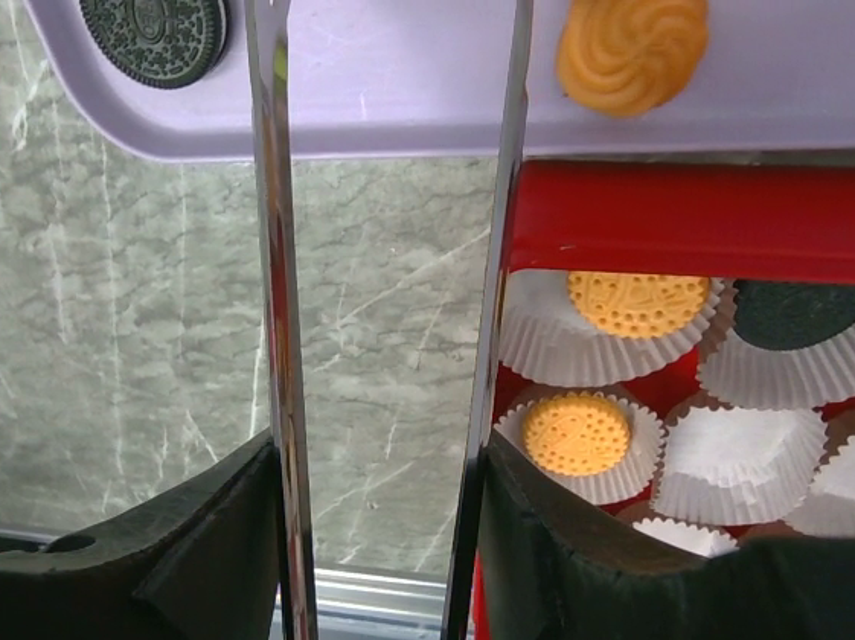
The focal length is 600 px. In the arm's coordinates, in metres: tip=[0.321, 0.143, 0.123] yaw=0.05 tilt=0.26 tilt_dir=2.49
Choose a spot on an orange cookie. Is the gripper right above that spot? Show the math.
Orange cookie: pixel (576, 433)
Where the gripper would land: (448, 226)
Error right in the picture ~ 0.065 m
Error up in the picture ~ -0.090 m
Picture right, in the arm's axes = (cos(yaw), sin(yaw)) = (cos(0.05), sin(0.05)) = (0.999, 0.050)
Picture up, in the arm's axes = (-sin(yaw), cos(yaw)) = (-0.050, 0.999)
Move = error right * picture right + error up * picture up = 0.065 * (0.999, 0.050) + (-0.090) * (-0.050, 0.999) = (0.069, -0.087) m
Goal = tip + move = (0.321, 0.143) + (0.069, -0.087) = (0.390, 0.056) m
Distance to move = sqrt(0.069**2 + (-0.087)**2) = 0.111 m
Lined up (within 0.02 m)? 0.111 >= 0.02, so no
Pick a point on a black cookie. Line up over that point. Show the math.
Black cookie: pixel (166, 44)
Where the gripper would land: (448, 226)
Error right in the picture ~ -0.091 m
Error up in the picture ~ 0.066 m
Picture right, in the arm's axes = (cos(yaw), sin(yaw)) = (cos(0.05), sin(0.05)) = (0.999, 0.050)
Picture up, in the arm's axes = (-sin(yaw), cos(yaw)) = (-0.050, 0.999)
Move = error right * picture right + error up * picture up = -0.091 * (0.999, 0.050) + 0.066 * (-0.050, 0.999) = (-0.094, 0.061) m
Goal = tip + move = (0.321, 0.143) + (-0.094, 0.061) = (0.227, 0.204) m
Distance to move = sqrt((-0.094)**2 + 0.061**2) = 0.112 m
Lined up already (within 0.02 m)? 0.112 >= 0.02, so no
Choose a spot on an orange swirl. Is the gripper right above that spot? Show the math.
Orange swirl: pixel (630, 54)
Where the gripper would land: (448, 226)
Error right in the picture ~ 0.051 m
Error up in the picture ~ 0.068 m
Picture right, in the arm's axes = (cos(yaw), sin(yaw)) = (cos(0.05), sin(0.05)) = (0.999, 0.050)
Picture up, in the arm's axes = (-sin(yaw), cos(yaw)) = (-0.050, 0.999)
Move = error right * picture right + error up * picture up = 0.051 * (0.999, 0.050) + 0.068 * (-0.050, 0.999) = (0.048, 0.070) m
Goal = tip + move = (0.321, 0.143) + (0.048, 0.070) = (0.369, 0.213) m
Distance to move = sqrt(0.048**2 + 0.070**2) = 0.085 m
Lined up (within 0.02 m)? 0.085 >= 0.02, so no
